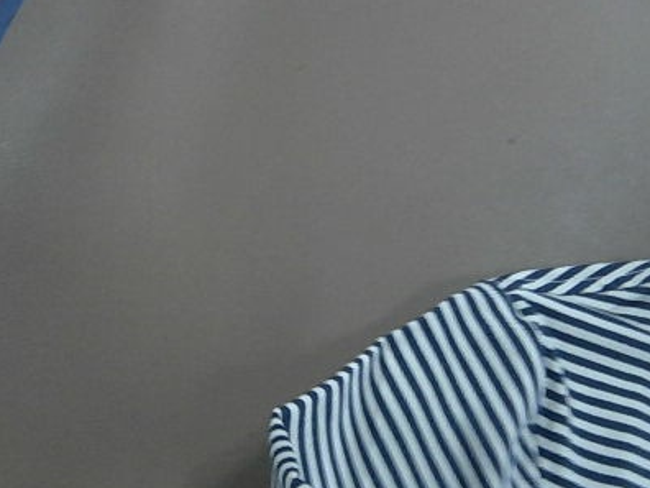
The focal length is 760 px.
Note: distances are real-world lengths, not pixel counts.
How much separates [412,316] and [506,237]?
51 mm

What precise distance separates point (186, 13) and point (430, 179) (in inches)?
4.83

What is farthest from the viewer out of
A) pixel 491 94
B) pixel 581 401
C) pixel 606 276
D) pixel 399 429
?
pixel 491 94

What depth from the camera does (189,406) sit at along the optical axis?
0.804 feet

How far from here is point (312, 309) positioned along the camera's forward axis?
266 mm

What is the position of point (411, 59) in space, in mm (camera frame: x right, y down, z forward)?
(36, -77, 323)

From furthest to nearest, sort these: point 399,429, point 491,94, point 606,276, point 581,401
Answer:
point 491,94 > point 606,276 > point 581,401 > point 399,429

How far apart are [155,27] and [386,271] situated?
0.14 metres

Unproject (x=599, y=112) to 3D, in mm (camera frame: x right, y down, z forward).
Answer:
(115, -55, 323)

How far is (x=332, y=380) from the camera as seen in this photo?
0.824ft

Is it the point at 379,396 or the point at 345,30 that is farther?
the point at 345,30

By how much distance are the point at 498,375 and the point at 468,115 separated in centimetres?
11.4

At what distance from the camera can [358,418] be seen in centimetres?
24.3

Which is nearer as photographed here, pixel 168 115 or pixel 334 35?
pixel 168 115

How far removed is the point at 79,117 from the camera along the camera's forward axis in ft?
0.95

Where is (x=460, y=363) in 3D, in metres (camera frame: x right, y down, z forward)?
(0.045, 0.039, 0.251)

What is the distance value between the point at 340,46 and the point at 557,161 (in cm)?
10.0

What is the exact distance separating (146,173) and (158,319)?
5.8 centimetres

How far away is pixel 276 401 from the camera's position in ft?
0.82

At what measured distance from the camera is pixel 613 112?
0.32 metres

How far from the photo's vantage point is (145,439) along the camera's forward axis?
23.9cm

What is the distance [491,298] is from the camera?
10.39 inches
